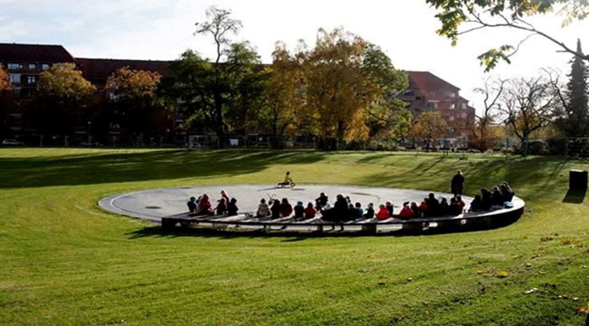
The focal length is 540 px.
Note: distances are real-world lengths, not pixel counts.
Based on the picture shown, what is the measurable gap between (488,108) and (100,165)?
56.5 meters

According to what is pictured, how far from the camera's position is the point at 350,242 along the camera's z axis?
17320 millimetres

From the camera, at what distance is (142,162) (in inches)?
1995

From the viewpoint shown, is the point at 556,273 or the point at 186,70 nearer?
the point at 556,273

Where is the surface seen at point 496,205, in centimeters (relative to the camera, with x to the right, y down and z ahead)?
(886, 185, 2415)

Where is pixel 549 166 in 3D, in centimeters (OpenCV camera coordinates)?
(1914, 25, 4150)

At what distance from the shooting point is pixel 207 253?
1491 cm

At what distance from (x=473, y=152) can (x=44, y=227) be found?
5745 cm

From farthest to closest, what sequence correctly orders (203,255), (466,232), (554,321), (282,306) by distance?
1. (466,232)
2. (203,255)
3. (282,306)
4. (554,321)

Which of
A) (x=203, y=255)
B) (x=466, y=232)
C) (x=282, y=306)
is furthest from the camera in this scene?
(x=466, y=232)

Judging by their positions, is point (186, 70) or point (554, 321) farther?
point (186, 70)

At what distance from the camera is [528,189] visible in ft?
106

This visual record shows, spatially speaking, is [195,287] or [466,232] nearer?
[195,287]

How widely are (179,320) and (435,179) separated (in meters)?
34.0

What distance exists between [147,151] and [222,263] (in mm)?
55285

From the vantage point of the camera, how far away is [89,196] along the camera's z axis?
28.5 metres

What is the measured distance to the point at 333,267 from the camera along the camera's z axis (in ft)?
35.6

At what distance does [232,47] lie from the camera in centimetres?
7052

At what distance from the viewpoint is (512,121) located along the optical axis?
6810 cm

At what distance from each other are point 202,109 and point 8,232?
53639 millimetres

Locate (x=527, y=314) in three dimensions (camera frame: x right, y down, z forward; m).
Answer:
(3.01, 1.95, 7.11)

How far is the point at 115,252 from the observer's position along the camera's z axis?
1579cm

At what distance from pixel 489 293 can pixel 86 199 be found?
23.6 metres
